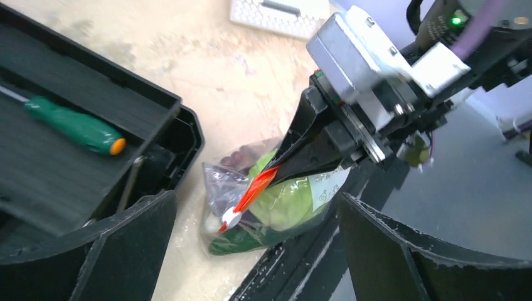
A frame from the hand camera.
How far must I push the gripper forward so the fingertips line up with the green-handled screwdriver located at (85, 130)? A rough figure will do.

About 3 inches

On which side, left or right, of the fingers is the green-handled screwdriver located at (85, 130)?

Left

